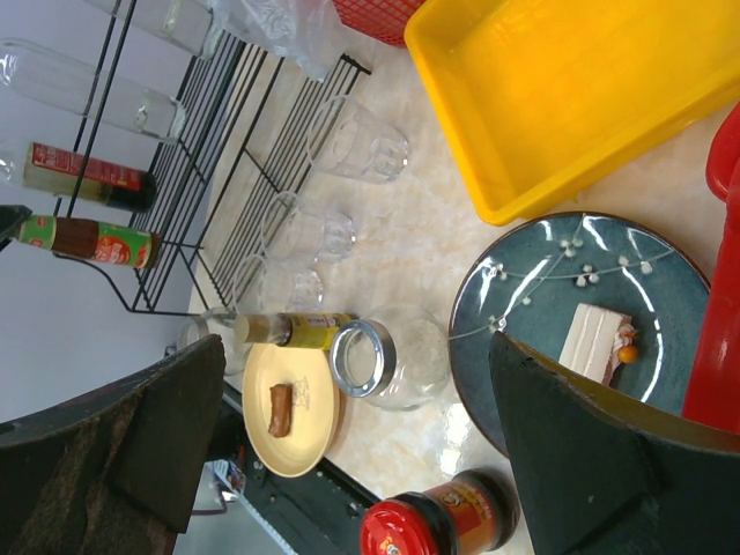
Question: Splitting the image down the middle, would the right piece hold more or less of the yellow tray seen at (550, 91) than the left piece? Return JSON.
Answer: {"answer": "more"}

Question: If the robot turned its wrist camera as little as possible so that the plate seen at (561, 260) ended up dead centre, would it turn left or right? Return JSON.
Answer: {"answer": "right"}

